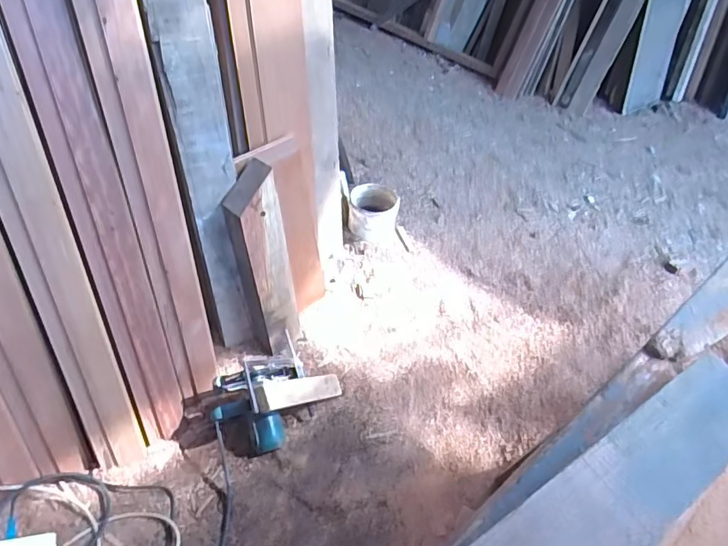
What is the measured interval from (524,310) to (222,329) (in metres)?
1.01

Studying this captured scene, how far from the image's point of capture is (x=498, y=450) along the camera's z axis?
53.67 inches

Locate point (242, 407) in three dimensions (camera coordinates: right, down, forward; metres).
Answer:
(-0.305, 0.337, 1.286)

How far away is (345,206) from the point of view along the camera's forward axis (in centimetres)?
193.7

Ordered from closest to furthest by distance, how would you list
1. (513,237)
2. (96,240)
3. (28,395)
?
(96,240) < (28,395) < (513,237)

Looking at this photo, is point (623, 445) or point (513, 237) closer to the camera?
point (623, 445)

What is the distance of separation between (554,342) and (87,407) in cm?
133.9

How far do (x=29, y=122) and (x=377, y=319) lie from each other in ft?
3.70

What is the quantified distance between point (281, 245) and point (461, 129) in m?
1.72

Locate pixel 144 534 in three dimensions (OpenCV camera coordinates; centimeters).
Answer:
(-50.7, 60.5, 118.2)

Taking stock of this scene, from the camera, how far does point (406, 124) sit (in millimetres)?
2735

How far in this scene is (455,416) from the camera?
147.8cm

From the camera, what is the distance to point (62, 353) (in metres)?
1.13

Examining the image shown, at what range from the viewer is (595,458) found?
64.1cm

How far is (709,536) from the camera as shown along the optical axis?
750 mm

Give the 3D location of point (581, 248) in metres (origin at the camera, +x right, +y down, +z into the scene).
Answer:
(0.869, -0.098, 2.059)

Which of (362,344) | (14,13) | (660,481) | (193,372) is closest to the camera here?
(660,481)

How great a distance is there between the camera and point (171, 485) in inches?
49.55

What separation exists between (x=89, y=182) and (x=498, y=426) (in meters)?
1.17

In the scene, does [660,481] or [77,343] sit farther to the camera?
[77,343]

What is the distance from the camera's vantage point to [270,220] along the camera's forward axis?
51.31 inches

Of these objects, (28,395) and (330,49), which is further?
(330,49)

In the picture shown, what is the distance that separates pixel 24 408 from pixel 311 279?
2.678 ft
